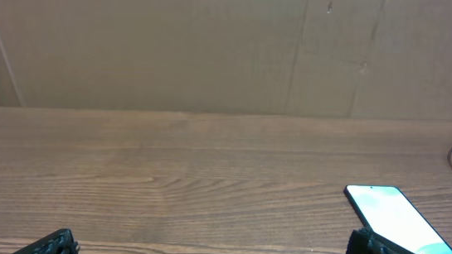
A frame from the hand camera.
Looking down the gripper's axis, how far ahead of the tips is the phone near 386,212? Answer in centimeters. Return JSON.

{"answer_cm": 19.8}

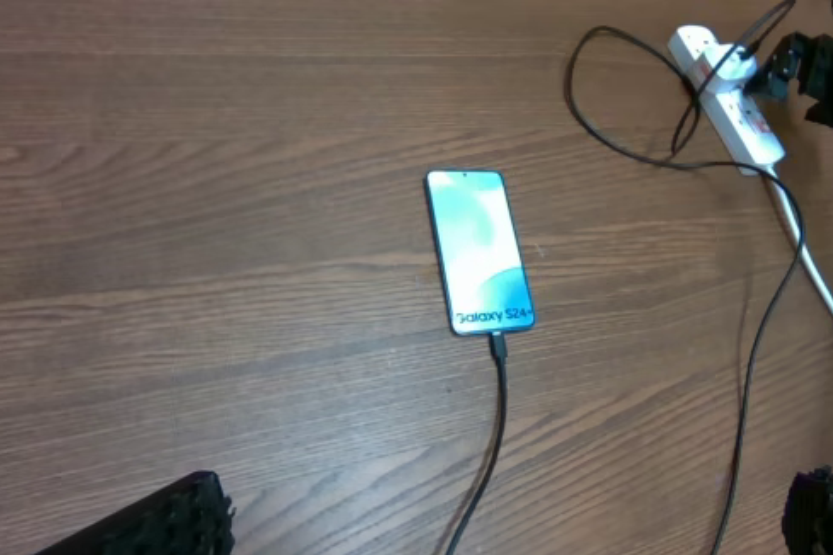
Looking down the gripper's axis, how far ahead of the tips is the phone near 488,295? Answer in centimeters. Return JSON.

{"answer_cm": 36.2}

